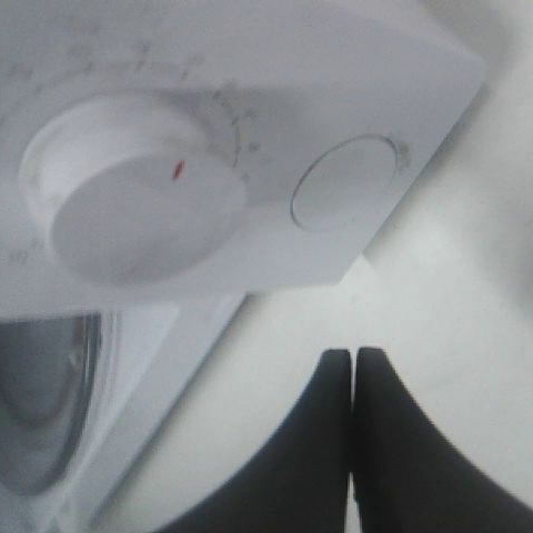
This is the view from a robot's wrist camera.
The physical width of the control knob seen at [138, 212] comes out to 0.033 meters.
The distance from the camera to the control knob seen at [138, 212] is 0.099 meters.
